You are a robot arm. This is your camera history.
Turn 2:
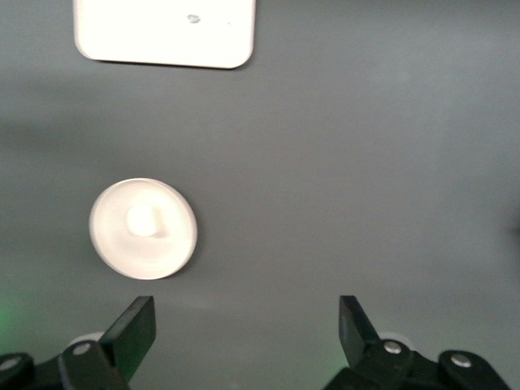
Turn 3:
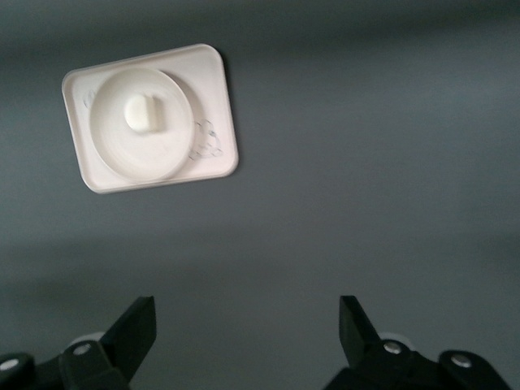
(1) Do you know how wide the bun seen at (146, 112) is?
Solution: ~5.4cm
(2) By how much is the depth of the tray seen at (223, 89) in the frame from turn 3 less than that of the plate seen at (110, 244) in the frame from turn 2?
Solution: 8.9cm
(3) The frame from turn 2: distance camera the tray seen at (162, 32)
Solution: ~53.9cm
